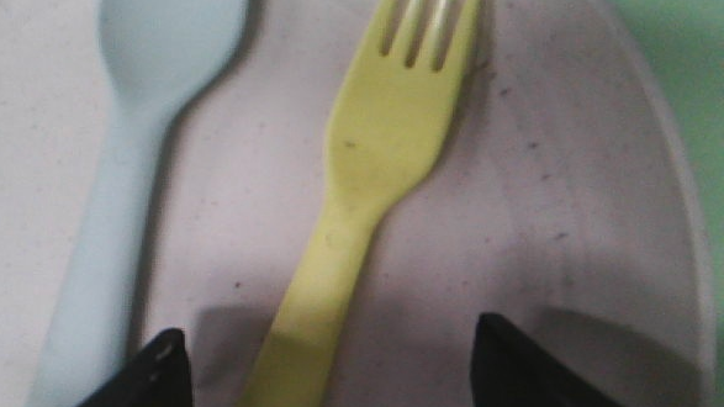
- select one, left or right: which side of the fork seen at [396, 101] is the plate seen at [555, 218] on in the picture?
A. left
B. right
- B.
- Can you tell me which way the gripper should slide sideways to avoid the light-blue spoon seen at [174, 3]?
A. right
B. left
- A.
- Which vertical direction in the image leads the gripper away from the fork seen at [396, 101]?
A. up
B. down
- B.
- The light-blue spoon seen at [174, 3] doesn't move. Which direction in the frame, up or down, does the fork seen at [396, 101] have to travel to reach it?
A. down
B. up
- B.
